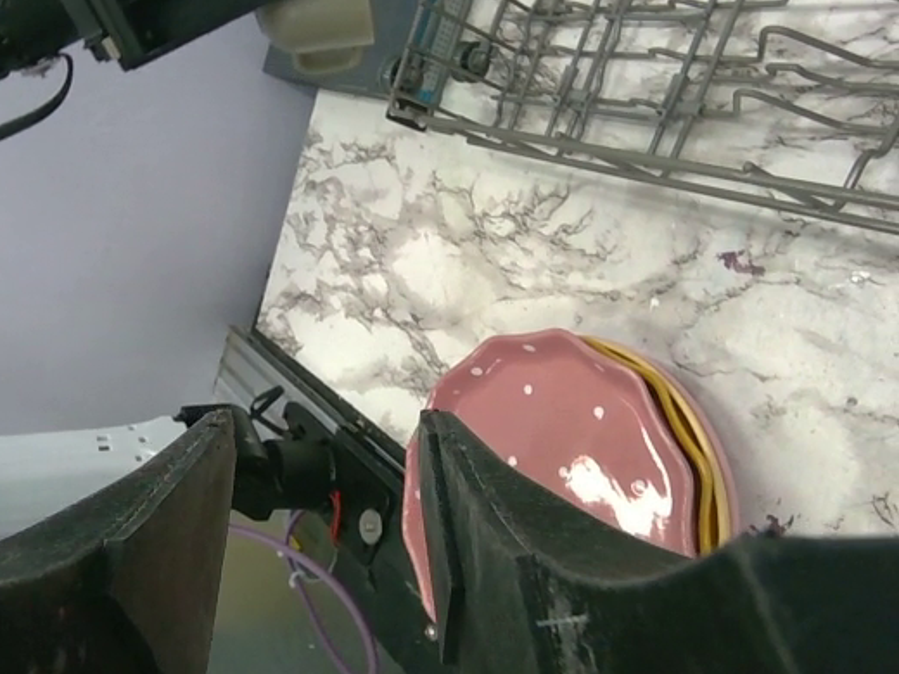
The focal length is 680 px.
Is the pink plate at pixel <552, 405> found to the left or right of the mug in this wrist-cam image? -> right
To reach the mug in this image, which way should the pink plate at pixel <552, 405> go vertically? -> up
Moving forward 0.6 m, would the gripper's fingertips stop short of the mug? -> no
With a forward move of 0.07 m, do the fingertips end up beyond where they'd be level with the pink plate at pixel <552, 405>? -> no
